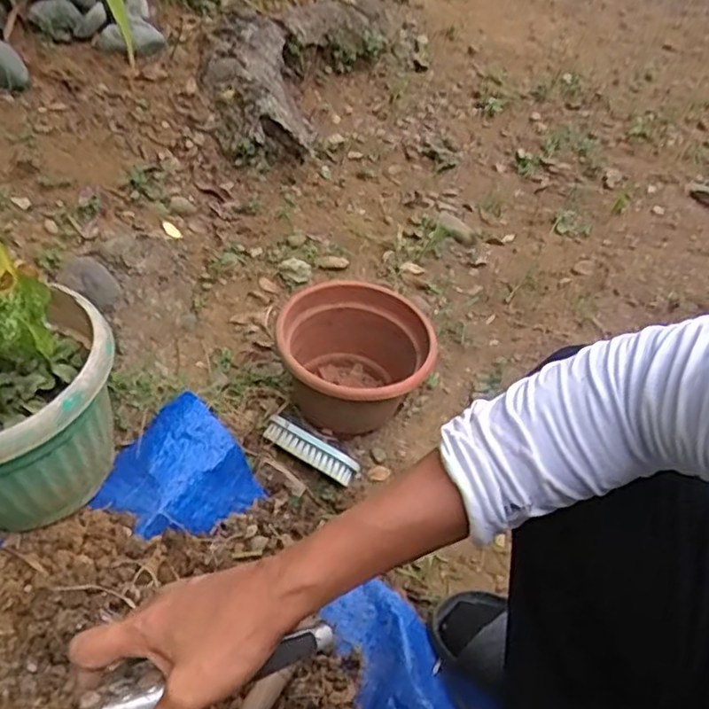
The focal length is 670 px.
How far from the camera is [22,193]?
961mm

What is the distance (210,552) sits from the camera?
2.338 feet

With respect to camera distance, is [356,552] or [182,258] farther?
[182,258]

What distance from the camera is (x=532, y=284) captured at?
43.14 inches

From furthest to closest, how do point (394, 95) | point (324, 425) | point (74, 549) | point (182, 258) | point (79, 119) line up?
point (394, 95)
point (79, 119)
point (182, 258)
point (324, 425)
point (74, 549)

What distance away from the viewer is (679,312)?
1037 millimetres

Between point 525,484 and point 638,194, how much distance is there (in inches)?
46.57

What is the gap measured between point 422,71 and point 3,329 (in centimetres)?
117.8

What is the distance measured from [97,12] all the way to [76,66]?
11.9cm

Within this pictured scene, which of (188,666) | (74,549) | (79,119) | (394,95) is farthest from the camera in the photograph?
(394,95)

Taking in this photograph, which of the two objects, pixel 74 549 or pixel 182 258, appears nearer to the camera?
pixel 74 549

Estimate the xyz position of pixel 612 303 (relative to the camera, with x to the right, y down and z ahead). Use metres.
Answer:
(0.397, -0.078, 1.025)

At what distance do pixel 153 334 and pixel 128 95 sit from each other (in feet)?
1.608

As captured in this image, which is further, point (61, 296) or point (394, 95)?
point (394, 95)

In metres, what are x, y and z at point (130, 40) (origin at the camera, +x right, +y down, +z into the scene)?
(-0.391, -0.548, 1.164)

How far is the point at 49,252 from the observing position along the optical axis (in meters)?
0.919

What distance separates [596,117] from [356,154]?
2.024ft

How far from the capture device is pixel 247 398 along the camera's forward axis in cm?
90.2

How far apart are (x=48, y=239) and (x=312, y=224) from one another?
42.0 centimetres

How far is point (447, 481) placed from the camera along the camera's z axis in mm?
357

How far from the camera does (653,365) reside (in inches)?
13.02

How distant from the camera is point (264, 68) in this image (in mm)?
1202

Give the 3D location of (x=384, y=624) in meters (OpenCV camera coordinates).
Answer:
(0.032, 0.287, 0.708)
